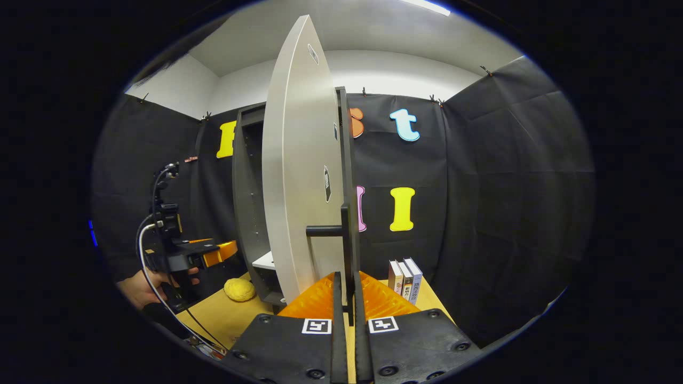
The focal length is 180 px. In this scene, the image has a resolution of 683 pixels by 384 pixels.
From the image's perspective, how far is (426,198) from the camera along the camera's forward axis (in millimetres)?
963

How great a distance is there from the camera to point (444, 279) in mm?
867

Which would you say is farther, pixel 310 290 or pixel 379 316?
pixel 310 290

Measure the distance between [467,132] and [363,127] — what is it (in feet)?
2.084

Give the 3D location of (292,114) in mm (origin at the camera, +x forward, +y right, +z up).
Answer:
(108, -36, 68)

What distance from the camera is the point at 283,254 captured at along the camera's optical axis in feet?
0.321

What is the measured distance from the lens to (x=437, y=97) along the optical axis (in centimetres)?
94.1

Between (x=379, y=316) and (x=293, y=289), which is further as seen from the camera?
(x=293, y=289)

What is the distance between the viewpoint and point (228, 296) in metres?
0.606

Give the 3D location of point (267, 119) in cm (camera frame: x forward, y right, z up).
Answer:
(9.4, -5.0, 5.8)

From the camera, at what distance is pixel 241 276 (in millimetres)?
879

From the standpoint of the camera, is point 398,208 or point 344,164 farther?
point 398,208

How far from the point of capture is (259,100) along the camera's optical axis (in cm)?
94.8

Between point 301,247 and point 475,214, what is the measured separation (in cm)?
94.8

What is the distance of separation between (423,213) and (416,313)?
1.023 m

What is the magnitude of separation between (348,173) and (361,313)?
37.7 centimetres

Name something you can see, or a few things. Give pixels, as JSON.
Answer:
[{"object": "swung-out door", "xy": [299, 176]}]

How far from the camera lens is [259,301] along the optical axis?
64.4cm
